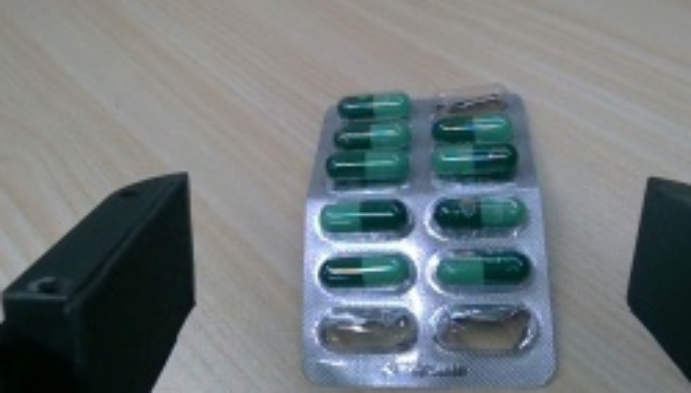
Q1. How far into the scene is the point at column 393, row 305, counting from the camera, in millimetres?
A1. Maybe 140 millimetres.

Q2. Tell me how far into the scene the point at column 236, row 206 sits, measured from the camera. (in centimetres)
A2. 17.0 centimetres, roughly.

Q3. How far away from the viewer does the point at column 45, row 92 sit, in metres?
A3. Depth: 0.206 metres.

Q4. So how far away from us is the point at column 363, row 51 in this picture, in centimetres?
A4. The point at column 363, row 51 sits about 18.9 centimetres away.

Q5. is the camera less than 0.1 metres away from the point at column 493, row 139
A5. no

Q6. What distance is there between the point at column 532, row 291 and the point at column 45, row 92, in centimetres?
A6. My estimate is 17.1 centimetres.

